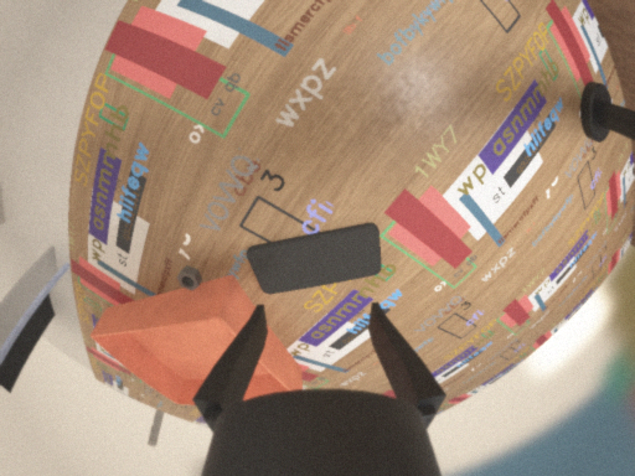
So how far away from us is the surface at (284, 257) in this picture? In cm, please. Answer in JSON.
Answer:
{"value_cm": 25.9}
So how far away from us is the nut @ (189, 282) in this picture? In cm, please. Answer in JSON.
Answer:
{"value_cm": 27.6}
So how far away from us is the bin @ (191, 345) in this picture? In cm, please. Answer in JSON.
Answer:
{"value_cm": 35.4}
